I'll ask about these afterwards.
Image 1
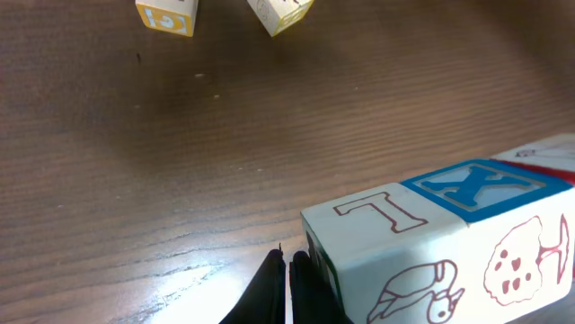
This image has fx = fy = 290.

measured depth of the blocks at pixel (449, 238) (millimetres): 61
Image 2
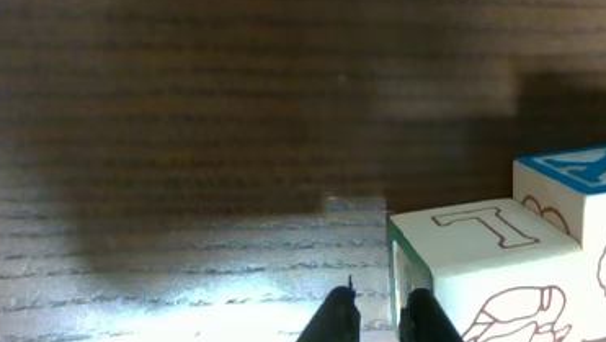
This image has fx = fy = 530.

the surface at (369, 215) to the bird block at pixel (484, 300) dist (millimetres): 34
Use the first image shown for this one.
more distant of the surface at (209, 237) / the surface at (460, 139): surface at (460, 139)
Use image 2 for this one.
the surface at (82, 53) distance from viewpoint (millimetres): 102
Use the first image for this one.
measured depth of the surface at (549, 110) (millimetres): 283
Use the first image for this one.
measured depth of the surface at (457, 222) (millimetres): 64
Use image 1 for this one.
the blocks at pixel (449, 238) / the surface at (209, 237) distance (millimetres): 163
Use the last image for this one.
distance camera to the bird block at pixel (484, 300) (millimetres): 91
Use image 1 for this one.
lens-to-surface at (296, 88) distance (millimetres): 213
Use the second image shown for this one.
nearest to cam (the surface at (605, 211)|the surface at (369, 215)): surface at (605, 211)
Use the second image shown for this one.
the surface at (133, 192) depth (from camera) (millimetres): 110
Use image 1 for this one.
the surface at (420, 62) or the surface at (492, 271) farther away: surface at (420, 62)
